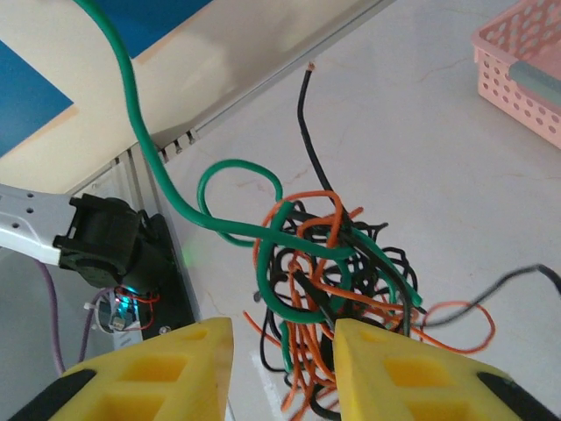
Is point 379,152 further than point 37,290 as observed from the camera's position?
No

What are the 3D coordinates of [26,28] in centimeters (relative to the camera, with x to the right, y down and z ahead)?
(-35.4, -25.5, 47.9)

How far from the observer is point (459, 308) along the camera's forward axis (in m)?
0.31

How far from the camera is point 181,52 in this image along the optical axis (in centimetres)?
58.7

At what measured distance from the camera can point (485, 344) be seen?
0.29m

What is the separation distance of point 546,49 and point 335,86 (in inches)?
10.16

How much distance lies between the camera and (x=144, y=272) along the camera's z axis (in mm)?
414

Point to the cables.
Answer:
(324, 264)

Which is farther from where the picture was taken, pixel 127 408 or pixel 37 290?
pixel 37 290

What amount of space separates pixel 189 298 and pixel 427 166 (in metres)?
0.33

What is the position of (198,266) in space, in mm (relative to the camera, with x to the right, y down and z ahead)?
(-106, 73, 455)

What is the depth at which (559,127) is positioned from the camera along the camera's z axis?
319 millimetres

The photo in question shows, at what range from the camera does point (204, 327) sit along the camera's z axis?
8.3 cm

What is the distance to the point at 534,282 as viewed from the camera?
296 millimetres

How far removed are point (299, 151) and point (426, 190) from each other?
18.2 cm

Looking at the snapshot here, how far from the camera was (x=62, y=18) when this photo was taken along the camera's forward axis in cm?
48.7

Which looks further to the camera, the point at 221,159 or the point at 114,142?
the point at 114,142

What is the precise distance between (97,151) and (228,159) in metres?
0.29
